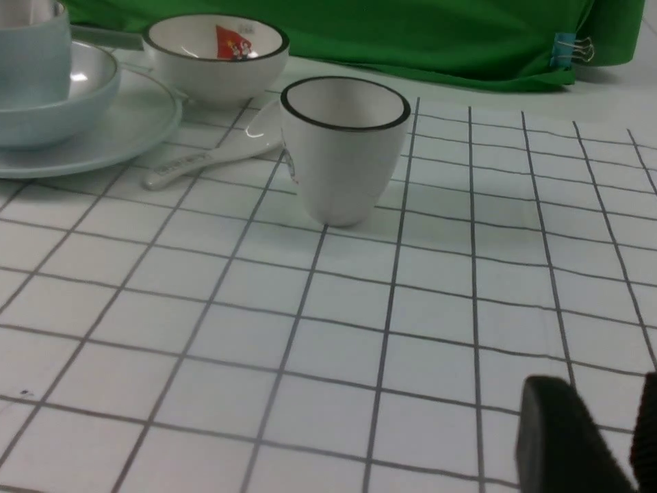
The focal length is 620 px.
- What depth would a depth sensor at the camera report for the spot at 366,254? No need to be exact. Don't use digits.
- thirty-eight centimetres
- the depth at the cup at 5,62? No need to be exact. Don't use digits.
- forty centimetres
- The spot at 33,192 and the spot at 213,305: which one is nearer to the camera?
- the spot at 213,305
